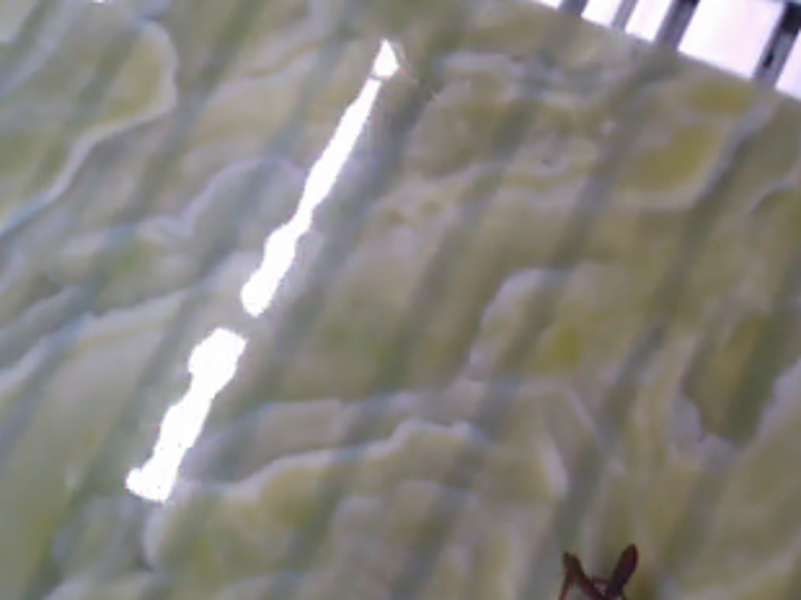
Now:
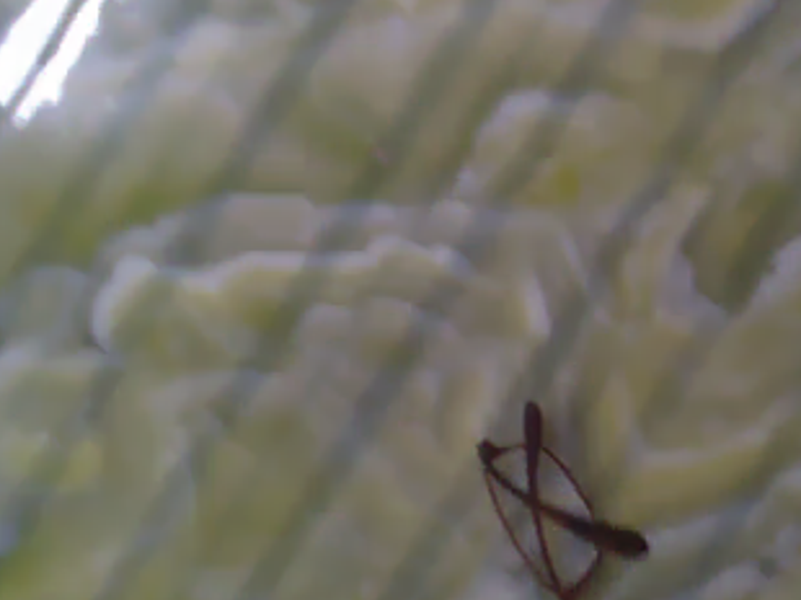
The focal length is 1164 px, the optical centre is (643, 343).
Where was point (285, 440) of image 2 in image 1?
out of view
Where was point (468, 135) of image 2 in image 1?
[475, 320]
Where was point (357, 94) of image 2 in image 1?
[372, 300]
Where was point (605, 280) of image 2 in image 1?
[616, 432]
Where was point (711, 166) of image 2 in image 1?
[700, 313]
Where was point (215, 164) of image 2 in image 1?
[249, 381]
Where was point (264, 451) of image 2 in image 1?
out of view
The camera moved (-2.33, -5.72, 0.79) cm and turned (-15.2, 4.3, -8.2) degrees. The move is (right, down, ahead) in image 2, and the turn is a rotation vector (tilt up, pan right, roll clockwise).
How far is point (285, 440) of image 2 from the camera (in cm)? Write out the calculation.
In image 1: out of view, so can't triangulate
Depth ~ 37.9 cm
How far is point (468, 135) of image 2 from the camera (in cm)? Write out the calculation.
In image 1: (475, 320)
Lens distortion: small
Corrected for the turn = (475, 320) rotated by (15.2, -4.3, 8.2) degrees = (403, -32)
Shift in y = -32 - 135 = -167 px
Pixels from centre = -32 - 343 = -375 px
Depth = (focal length * move down - pixels from centre * move ahead) / shift = (1164 * (-5.72) - (-375) * 0.79) / (-167) = (-6658.08 - (-296.25)) / (-167) = -6361.83 / (-167) = 38.1 cm
